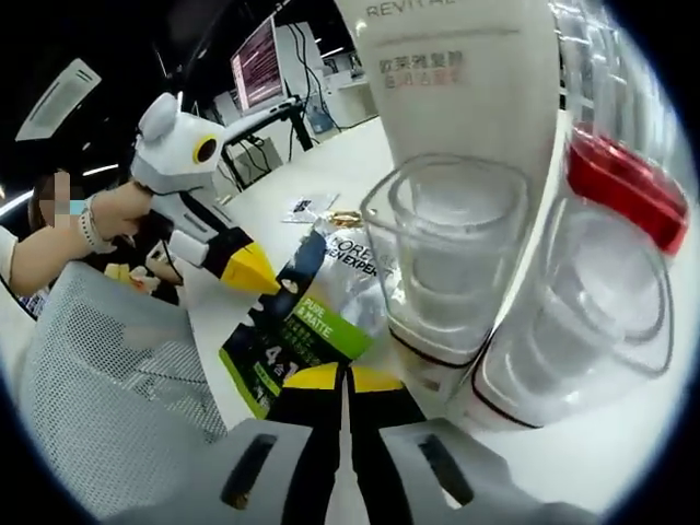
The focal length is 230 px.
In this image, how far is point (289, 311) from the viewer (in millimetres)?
167

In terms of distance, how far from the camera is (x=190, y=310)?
0.228 m

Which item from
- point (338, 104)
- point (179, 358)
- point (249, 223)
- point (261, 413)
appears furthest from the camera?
point (338, 104)

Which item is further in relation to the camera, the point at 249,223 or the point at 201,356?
the point at 249,223

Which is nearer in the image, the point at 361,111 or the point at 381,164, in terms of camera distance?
the point at 381,164

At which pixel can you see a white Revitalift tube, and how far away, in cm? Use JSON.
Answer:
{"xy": [471, 98], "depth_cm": 3.4}

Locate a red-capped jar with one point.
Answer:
(618,186)

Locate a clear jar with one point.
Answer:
(459, 252)

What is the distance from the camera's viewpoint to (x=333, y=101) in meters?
2.831

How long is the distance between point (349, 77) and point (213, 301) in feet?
12.143

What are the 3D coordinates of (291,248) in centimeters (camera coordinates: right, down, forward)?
(-5.9, -1.6, 24.3)

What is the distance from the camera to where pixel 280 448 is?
45mm

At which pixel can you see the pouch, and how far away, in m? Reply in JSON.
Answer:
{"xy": [317, 322], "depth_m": 0.154}

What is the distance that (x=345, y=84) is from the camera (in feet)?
8.387

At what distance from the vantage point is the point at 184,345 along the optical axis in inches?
7.55

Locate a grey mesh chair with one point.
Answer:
(109, 383)

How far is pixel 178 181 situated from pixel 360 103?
145.68 inches

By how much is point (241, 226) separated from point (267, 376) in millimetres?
246

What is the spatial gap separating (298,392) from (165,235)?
14.8cm

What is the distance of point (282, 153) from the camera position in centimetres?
175.5

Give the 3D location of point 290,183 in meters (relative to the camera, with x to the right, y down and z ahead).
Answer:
(-0.098, -0.139, 0.375)

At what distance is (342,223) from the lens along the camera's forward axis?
242 mm
